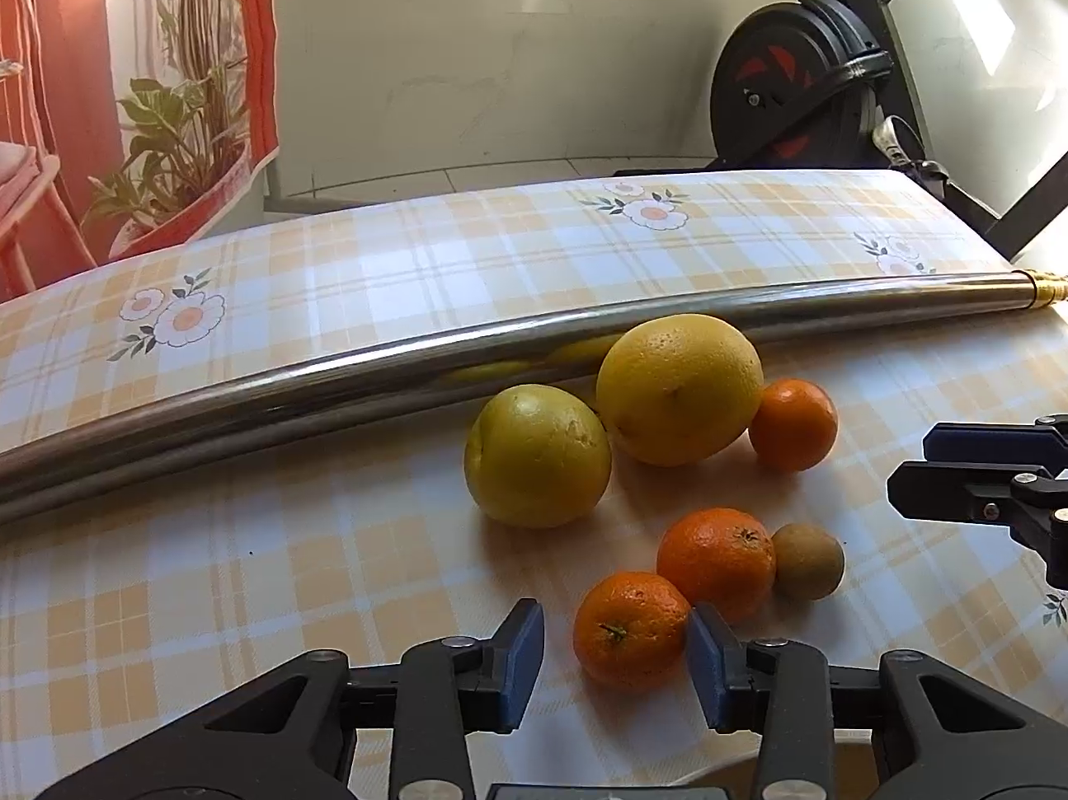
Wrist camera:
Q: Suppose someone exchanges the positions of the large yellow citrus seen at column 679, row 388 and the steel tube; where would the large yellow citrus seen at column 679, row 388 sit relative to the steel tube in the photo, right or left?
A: Left
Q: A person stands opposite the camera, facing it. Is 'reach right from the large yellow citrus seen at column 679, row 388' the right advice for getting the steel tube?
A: Yes
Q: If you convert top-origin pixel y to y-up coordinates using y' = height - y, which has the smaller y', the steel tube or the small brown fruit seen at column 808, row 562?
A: The small brown fruit
